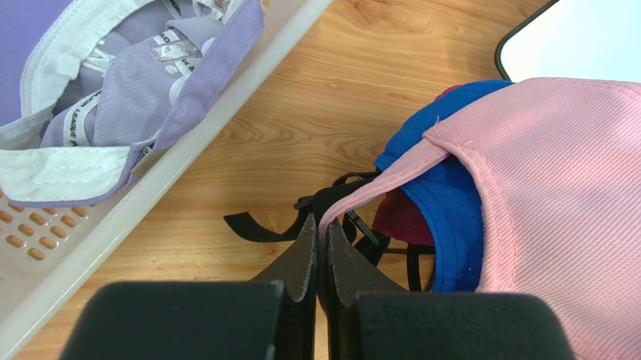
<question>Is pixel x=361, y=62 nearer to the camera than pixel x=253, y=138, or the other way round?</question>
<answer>pixel x=253, y=138</answer>
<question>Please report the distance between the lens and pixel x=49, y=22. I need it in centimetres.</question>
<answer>24.6 cm</answer>
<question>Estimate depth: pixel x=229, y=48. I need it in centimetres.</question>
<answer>16.7 cm</answer>
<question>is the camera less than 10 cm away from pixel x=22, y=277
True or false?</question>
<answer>false</answer>
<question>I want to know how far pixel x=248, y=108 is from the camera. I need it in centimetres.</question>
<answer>30.8 cm</answer>
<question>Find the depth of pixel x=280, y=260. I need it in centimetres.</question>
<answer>9.4 cm</answer>
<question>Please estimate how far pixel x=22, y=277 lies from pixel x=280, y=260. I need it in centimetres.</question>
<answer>23.6 cm</answer>
